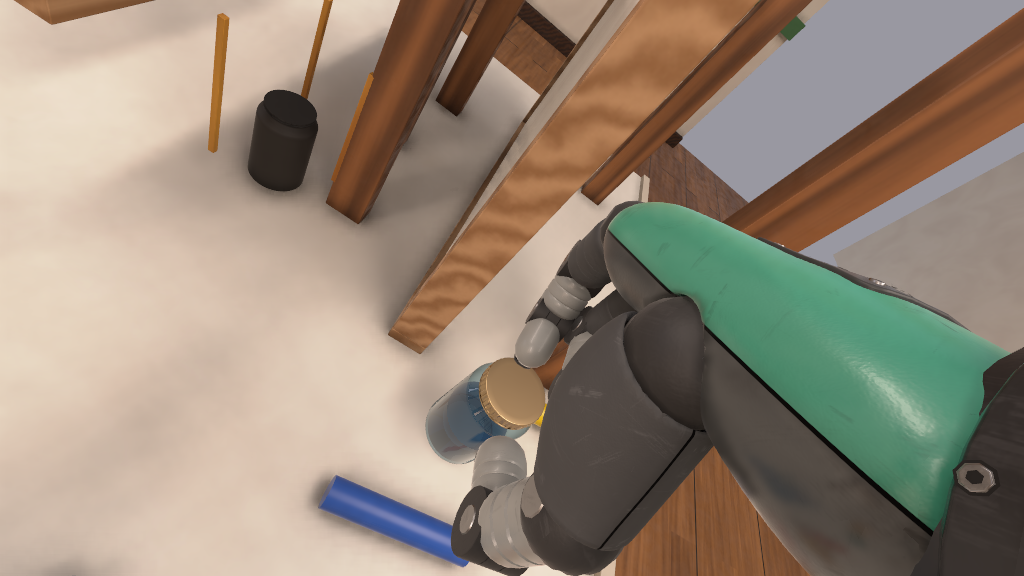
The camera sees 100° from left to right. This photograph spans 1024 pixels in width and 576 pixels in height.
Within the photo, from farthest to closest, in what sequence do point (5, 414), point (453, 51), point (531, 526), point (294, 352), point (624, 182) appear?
point (624, 182) > point (453, 51) > point (294, 352) > point (5, 414) > point (531, 526)

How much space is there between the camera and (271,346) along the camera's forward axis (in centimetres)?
53.4

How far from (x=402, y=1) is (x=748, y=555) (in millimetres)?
2358

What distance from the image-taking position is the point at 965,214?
4.248m

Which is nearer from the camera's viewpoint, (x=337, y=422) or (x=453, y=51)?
(x=337, y=422)

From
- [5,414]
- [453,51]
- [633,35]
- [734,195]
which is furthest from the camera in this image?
[734,195]

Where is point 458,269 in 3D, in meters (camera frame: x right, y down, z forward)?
(-0.061, -0.021, 0.498)

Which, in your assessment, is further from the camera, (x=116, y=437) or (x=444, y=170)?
(x=444, y=170)

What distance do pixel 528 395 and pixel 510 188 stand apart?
0.788ft

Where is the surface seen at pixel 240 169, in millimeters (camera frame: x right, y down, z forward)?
(-399, -174, 637)

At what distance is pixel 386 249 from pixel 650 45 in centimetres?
51.5

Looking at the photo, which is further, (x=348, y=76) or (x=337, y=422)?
(x=348, y=76)

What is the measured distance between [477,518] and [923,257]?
5.916 meters

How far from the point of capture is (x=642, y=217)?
13.4 cm

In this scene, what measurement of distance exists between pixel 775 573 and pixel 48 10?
8.844 ft

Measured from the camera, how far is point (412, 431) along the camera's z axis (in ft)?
1.884

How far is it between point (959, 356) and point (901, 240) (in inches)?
244.06

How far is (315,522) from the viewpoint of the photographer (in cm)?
46.6

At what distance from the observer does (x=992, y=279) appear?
3.735 m

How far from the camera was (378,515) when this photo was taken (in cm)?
47.1

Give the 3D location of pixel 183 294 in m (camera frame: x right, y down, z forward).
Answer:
(-0.387, 0.008, 0.511)

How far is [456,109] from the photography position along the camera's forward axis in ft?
3.286

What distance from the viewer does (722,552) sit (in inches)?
71.80
